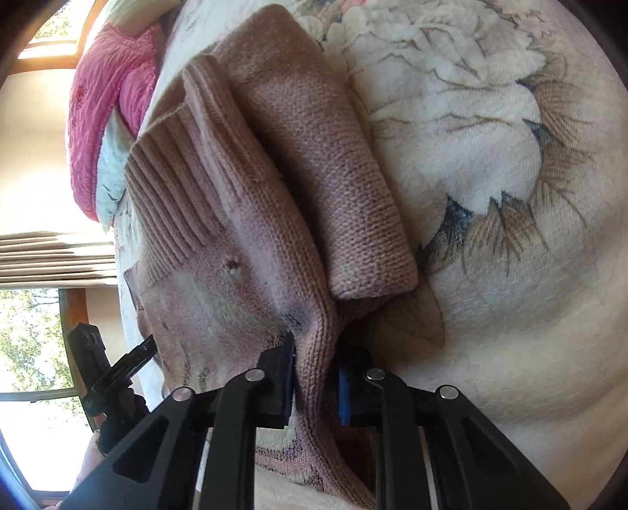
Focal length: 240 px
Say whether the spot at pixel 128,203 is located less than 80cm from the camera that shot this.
Yes.
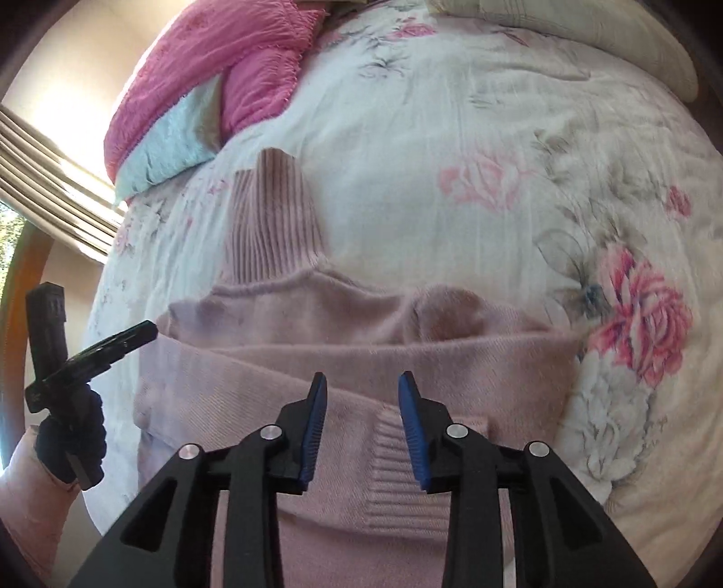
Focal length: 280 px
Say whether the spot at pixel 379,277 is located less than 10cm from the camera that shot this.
No.
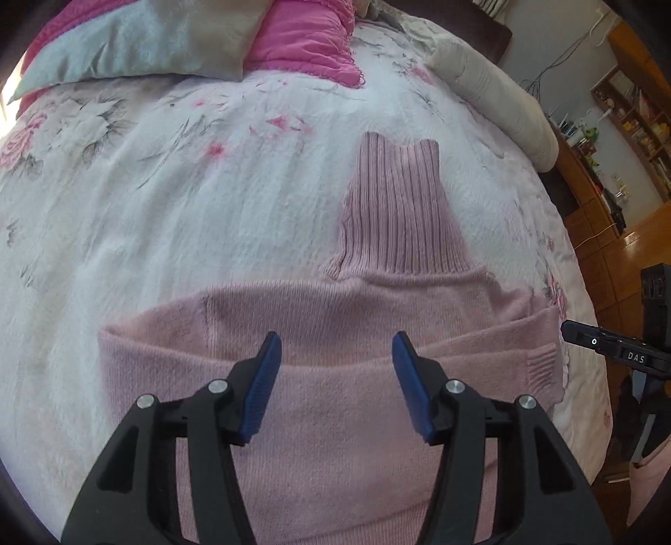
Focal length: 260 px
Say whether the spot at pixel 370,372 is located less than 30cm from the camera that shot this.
Yes.
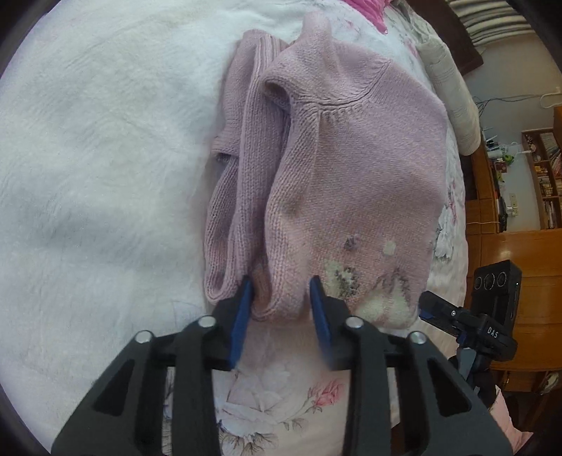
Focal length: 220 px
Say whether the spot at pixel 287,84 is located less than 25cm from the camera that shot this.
Yes.
